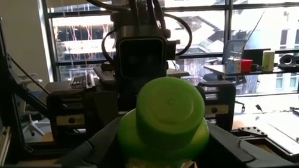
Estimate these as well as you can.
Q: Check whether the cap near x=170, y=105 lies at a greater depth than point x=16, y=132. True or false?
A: False.
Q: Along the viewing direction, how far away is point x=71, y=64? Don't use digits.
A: Three hundred thirty-one centimetres.
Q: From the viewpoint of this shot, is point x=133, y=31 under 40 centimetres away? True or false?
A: True.
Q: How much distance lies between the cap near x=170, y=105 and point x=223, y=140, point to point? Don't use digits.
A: Three centimetres.
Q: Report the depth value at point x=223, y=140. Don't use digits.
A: Seven centimetres.
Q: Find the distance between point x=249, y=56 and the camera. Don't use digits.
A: Two hundred thirty-two centimetres.
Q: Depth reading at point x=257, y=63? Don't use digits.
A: Two hundred twenty-five centimetres.
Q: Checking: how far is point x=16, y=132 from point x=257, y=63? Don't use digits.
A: Two hundred thirty-nine centimetres.
